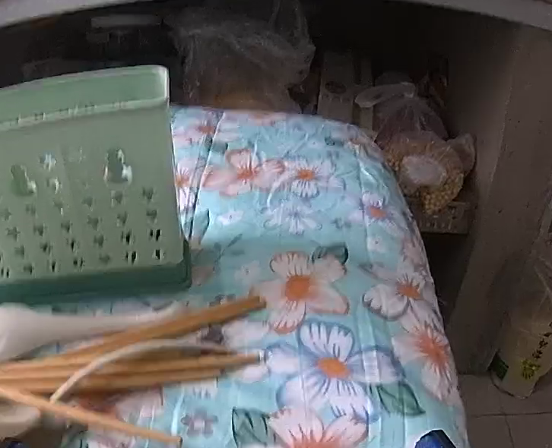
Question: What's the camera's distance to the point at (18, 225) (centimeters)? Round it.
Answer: 27 cm

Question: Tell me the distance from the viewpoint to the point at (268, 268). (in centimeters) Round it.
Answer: 32 cm

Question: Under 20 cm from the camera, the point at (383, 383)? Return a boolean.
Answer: false

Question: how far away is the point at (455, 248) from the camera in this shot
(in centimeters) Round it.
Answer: 75 cm

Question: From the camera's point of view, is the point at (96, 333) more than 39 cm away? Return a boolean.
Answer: false

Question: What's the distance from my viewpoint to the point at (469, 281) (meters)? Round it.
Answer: 0.74 m

